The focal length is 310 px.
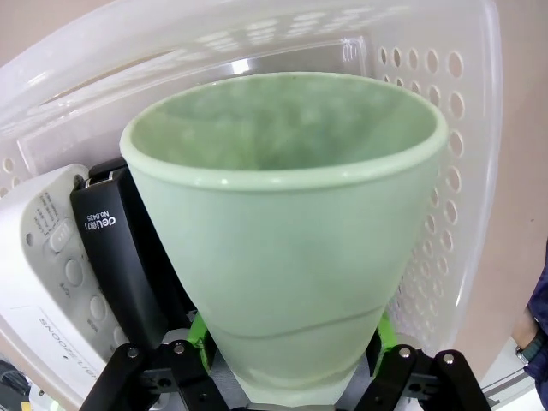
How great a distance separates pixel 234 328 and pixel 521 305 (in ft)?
1.043

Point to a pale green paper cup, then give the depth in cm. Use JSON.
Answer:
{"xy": [287, 231], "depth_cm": 5.2}

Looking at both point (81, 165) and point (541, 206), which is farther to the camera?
point (541, 206)

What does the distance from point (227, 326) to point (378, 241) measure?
48 millimetres

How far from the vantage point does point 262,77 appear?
0.104m

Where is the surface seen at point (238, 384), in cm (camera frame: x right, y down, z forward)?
(-1.5, 7.1, 11.4)

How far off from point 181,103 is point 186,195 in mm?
61

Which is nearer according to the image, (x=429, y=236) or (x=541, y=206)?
(x=429, y=236)

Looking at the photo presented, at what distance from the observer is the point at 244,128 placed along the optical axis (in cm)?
11.1

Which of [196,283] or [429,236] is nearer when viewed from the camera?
[196,283]

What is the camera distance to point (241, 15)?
0.114 m

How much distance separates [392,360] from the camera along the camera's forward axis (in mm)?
90

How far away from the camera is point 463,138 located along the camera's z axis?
0.084 meters

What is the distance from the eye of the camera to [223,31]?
117 mm

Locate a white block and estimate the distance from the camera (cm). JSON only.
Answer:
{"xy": [42, 283], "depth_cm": 9.3}

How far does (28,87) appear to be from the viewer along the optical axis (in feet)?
0.385

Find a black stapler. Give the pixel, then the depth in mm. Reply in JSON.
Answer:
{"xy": [128, 248], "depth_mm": 127}

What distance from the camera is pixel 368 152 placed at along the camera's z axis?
3.83 inches

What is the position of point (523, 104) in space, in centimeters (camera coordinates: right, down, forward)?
(15.3, -6.6, 13.6)

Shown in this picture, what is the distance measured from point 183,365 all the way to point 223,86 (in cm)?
9.8
